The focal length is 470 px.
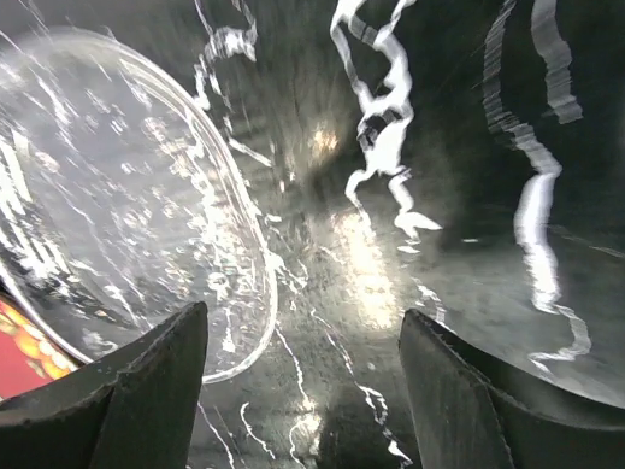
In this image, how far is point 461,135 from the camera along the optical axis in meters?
0.141

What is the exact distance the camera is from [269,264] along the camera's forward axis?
0.187 metres

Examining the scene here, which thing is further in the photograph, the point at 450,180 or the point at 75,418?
the point at 450,180

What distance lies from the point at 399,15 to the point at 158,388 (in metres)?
0.114

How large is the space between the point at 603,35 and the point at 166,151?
14.2 centimetres

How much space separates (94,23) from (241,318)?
0.415 ft

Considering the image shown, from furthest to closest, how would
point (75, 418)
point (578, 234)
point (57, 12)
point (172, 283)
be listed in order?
point (172, 283)
point (57, 12)
point (578, 234)
point (75, 418)

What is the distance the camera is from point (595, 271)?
145 mm

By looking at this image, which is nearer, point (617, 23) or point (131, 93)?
point (617, 23)

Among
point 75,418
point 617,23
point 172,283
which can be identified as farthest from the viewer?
point 172,283

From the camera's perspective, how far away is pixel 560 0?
119 mm

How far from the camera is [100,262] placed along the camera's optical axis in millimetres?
221

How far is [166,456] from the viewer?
0.104 m

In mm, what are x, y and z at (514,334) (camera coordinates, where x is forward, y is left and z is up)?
(164, -71, -35)

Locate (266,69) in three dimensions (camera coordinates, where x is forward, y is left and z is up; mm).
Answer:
(152, 15, 52)

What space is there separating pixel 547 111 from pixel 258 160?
0.301 ft

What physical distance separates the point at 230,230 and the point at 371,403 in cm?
9.6

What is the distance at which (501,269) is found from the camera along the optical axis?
0.155 m

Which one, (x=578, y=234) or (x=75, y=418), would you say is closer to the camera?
(x=75, y=418)

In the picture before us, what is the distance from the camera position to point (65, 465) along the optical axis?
6.1 cm

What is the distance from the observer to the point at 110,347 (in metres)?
0.250

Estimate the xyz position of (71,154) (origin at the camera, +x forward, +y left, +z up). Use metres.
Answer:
(0.196, 0.101, 0.033)

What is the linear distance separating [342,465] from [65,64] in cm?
21.5
